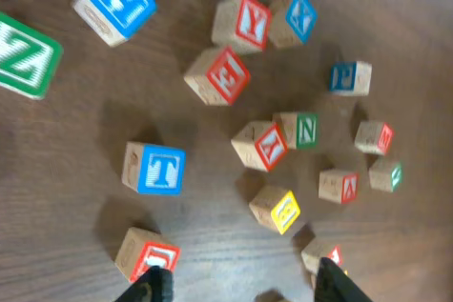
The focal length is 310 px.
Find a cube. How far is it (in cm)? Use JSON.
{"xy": [154, 162], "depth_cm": 19.9}
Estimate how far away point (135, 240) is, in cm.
21.5
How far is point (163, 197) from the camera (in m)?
0.24
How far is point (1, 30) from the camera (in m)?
0.14
